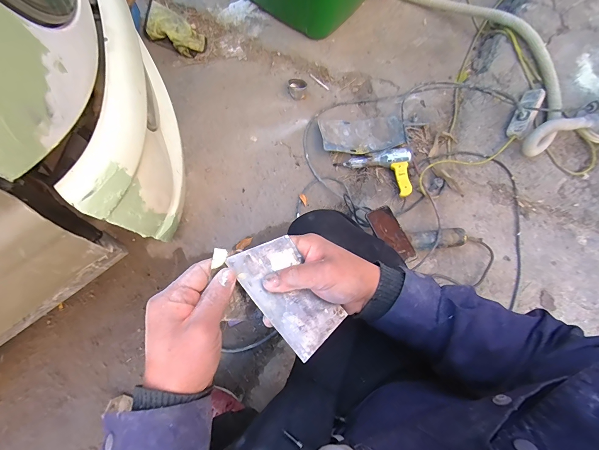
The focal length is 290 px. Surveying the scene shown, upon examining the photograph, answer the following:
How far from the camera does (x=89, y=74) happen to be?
0.990ft

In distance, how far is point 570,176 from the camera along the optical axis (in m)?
0.90

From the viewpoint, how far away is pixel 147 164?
0.41m

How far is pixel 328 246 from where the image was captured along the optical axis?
13.06 inches

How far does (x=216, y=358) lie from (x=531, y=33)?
133.8cm

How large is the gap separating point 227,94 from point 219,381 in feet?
2.99

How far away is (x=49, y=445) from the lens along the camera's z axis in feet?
2.31

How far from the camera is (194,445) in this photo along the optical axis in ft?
0.81

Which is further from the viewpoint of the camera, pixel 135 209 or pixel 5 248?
pixel 135 209

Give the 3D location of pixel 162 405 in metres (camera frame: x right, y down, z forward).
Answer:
(-0.113, 0.149, 0.241)

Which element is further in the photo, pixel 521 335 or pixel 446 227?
pixel 446 227

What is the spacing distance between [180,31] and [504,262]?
1.35m

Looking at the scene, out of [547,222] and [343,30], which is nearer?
[547,222]

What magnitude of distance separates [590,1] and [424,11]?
53.7cm

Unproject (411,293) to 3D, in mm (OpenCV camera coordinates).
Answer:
(129, 79, 337)

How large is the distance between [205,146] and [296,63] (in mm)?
476

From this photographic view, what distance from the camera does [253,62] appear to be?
1092mm

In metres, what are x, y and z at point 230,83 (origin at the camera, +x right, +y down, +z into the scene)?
(-0.251, -0.510, 1.055)

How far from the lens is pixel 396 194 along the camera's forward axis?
0.90 meters

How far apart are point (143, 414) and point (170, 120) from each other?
473mm

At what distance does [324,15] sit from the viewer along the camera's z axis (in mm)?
1032

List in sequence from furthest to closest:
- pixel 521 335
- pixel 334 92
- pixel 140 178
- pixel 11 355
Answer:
1. pixel 334 92
2. pixel 11 355
3. pixel 140 178
4. pixel 521 335

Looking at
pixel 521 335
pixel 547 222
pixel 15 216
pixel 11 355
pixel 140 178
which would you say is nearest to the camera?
pixel 15 216
